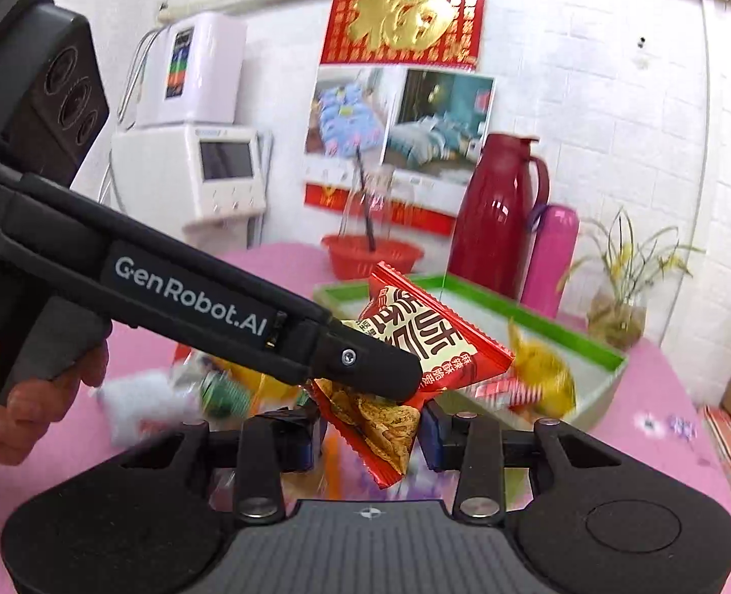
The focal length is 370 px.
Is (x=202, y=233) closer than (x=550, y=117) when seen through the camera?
No

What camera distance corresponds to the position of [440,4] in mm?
587

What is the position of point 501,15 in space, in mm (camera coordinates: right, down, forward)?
(261, -549, 549)

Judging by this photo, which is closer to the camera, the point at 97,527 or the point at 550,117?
the point at 97,527

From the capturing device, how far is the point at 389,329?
143 mm

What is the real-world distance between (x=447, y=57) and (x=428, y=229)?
35.3 cm

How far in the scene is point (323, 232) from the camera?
855mm

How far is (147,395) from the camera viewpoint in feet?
0.776

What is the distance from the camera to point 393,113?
68.9 cm

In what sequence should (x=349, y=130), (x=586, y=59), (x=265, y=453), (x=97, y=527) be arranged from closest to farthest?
(x=97, y=527), (x=265, y=453), (x=586, y=59), (x=349, y=130)

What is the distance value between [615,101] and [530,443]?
70.3 centimetres

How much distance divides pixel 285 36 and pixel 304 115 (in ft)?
0.797

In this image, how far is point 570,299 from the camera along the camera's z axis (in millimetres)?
640

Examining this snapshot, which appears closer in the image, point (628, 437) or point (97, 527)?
point (97, 527)

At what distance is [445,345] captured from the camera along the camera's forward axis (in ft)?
0.445

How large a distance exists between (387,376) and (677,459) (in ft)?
1.195

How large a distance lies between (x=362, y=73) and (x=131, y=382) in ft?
2.361

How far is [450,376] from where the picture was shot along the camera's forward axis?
13.0 centimetres

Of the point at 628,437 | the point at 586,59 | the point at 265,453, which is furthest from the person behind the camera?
the point at 586,59

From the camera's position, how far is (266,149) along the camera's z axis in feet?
2.850

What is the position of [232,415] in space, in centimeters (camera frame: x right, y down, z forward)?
(-9.7, 8.6, 25.4)

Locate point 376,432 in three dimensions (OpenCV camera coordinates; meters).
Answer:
(0.003, 0.043, 0.115)

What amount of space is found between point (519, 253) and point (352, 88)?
0.483 meters
